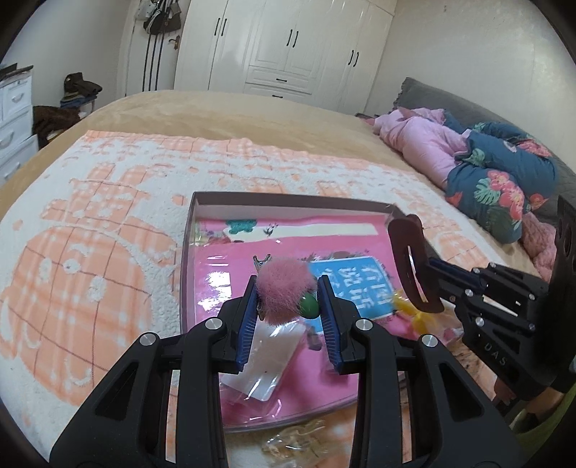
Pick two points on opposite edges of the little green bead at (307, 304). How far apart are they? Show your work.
Actual span ≈ 1.4 cm
Edge pixels: (305, 292), (310, 319)
Span in pixels = √((310 - 305)² + (319 - 292)²) = 27 px
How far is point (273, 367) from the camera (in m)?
0.129
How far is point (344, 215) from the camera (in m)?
0.312
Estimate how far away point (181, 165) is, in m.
0.335
